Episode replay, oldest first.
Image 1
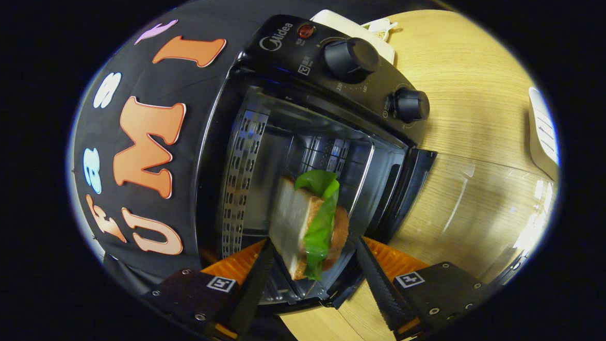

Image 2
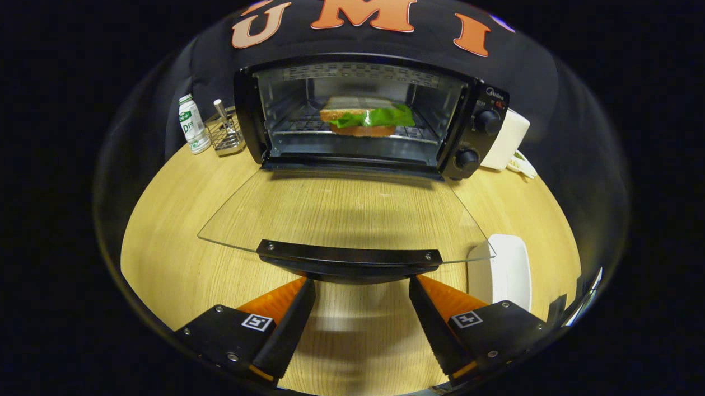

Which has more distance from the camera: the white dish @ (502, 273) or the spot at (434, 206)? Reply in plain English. Out of the spot at (434, 206) and the white dish @ (502, 273), the one further from the camera is the spot at (434, 206).
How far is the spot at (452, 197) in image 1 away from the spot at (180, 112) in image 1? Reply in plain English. The distance of the spot at (452, 197) in image 1 from the spot at (180, 112) in image 1 is about 64 cm.
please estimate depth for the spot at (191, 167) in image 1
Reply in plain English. Along the camera's viewing axis, the spot at (191, 167) in image 1 is 46 cm out.
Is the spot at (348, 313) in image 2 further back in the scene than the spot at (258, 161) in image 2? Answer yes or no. No.
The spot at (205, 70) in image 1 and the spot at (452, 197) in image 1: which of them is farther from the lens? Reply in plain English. Of the spot at (205, 70) in image 1 and the spot at (452, 197) in image 1, the one with the larger depth is the spot at (205, 70) in image 1.
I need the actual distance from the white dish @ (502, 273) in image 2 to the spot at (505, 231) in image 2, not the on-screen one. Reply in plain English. The direct distance between the white dish @ (502, 273) in image 2 and the spot at (505, 231) in image 2 works out to 13 cm.
